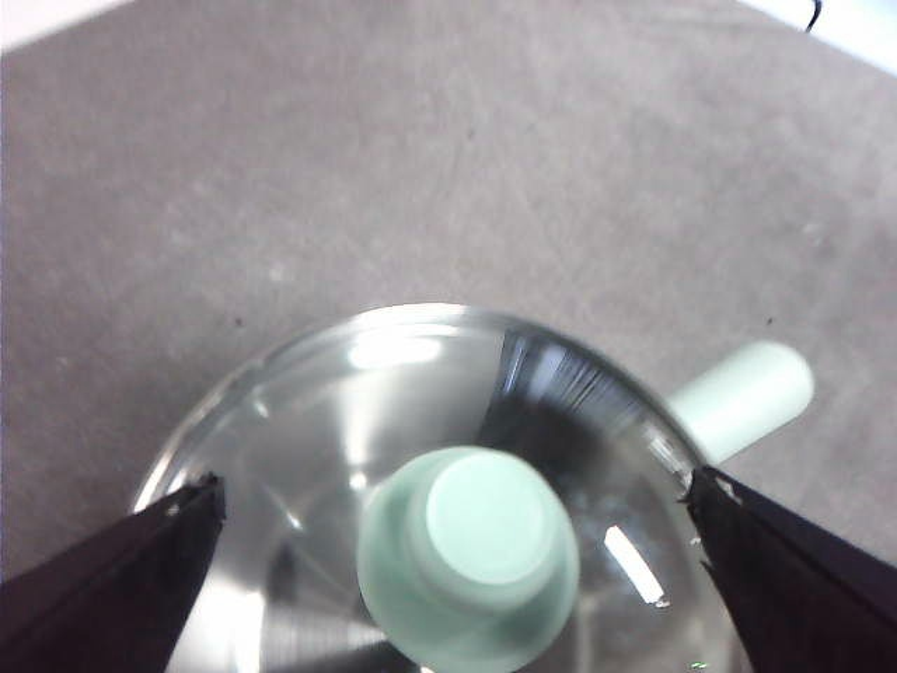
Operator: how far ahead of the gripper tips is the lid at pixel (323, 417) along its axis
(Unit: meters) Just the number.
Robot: 0.049
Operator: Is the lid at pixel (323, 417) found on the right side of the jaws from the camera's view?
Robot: Nope.
